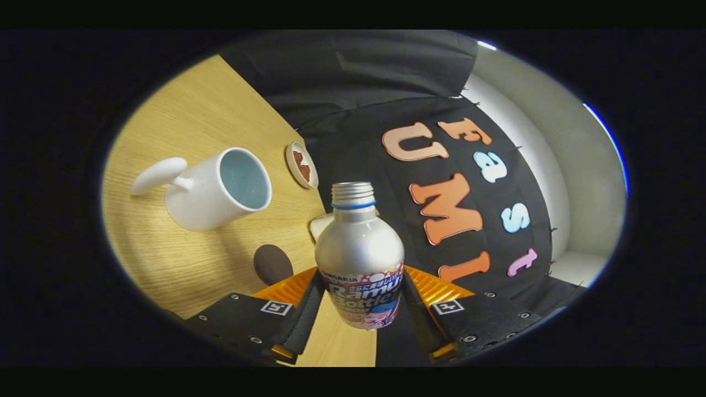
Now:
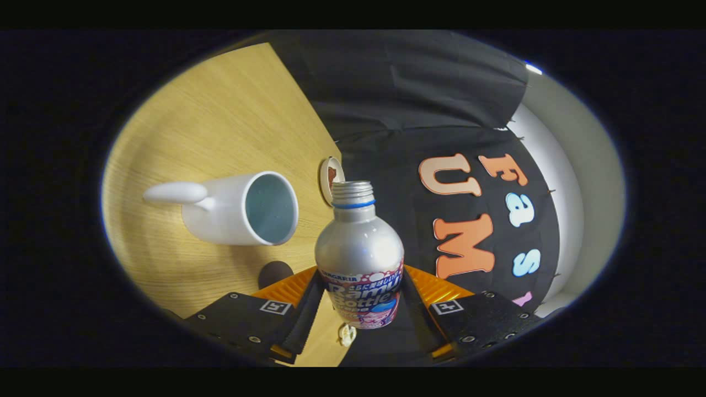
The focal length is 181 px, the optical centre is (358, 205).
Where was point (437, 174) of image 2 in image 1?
[401, 143]
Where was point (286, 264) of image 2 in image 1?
[277, 247]
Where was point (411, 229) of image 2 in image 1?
[389, 197]
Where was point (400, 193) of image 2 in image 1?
[369, 167]
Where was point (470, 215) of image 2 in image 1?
[443, 177]
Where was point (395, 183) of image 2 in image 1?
[361, 158]
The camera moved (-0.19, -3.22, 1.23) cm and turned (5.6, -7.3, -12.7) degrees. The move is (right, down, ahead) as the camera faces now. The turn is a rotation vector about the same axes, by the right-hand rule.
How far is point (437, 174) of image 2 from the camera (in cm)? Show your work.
Match in image 1: (401, 143)
Lens distortion: too large to triangulate
Depth by eye: about 74.1 cm
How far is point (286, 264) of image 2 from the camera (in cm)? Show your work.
Match in image 1: (277, 247)
Lens distortion: too large to triangulate
Depth by eye: about 27.8 cm
